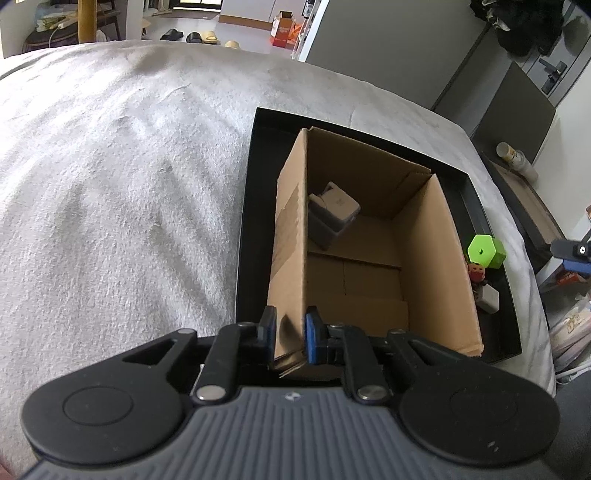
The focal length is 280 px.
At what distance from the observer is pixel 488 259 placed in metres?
0.35

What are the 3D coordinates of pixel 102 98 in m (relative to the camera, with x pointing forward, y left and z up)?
(0.354, 0.341, 0.266)

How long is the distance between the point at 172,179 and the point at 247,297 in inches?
6.63

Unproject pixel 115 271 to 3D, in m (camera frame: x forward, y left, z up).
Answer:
(0.225, 0.169, -0.024)

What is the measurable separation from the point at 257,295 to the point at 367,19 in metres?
1.65

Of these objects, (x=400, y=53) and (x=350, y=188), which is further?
(x=400, y=53)

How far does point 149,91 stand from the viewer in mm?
393

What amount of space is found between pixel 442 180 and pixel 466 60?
60.76 inches

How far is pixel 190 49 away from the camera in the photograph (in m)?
0.52

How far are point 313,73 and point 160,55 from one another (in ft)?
1.25

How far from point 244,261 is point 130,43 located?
2.366 feet

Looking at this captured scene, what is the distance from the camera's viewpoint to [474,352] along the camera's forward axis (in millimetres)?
173

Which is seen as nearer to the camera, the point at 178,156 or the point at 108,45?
the point at 178,156

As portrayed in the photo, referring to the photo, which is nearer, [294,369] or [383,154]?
[294,369]

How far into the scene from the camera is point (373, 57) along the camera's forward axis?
131.8 centimetres

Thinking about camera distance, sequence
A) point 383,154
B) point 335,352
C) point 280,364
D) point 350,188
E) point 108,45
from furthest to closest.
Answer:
point 108,45 → point 350,188 → point 383,154 → point 280,364 → point 335,352

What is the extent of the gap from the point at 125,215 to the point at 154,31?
2422 millimetres

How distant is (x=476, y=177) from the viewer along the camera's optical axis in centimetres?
54.7

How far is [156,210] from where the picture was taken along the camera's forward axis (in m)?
0.27

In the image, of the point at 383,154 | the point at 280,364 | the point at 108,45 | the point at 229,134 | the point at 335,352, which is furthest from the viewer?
the point at 108,45

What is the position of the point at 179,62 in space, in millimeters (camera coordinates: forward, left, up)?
(479, 251, 413)

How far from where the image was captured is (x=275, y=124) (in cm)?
37.5

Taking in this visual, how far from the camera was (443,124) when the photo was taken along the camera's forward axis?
26.18 inches
